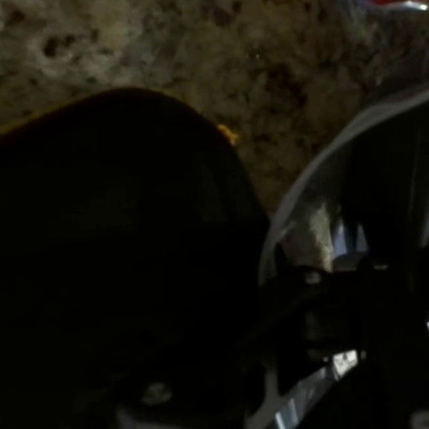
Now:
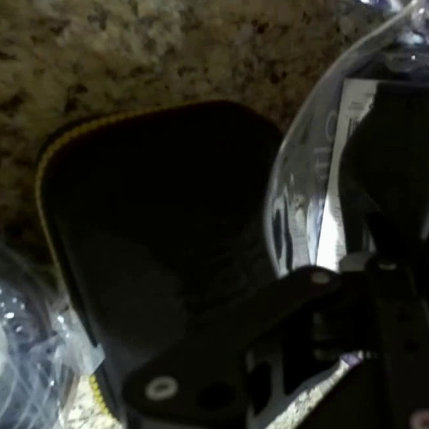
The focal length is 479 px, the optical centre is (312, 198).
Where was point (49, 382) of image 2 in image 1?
out of view
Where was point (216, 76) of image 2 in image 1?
[117, 41]
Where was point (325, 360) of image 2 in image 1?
on the gripper
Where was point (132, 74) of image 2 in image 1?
out of view
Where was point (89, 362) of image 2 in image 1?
out of view
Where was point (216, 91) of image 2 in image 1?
[126, 66]
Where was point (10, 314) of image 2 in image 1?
out of view
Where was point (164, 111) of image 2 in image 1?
out of view
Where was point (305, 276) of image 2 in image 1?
on the gripper
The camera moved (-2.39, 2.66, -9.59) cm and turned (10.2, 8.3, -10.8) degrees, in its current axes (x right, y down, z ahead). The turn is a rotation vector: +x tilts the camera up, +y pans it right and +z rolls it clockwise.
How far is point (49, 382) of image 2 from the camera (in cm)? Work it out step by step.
In image 1: out of view, so can't triangulate
Estimated depth ≈ 19.5 cm
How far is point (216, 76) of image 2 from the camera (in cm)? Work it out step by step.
In image 1: (117, 41)
Lens distortion: small
Without the rotation = (117, 41) rotated by (-10.2, -8.3, 10.8) degrees = (70, 83)
Shift in x = 70 - 216 = -146 px
Pixels from centre = 70 - 312 = -242 px
Depth = (focal length · move right - pixels from centre · move ahead) / shift = (479 · (-2.39) - (-242) · (-9.59)) / (-146) = (-1144.81 - 2320.78) / (-146) = -3465.59 / (-146) = 23.7 cm
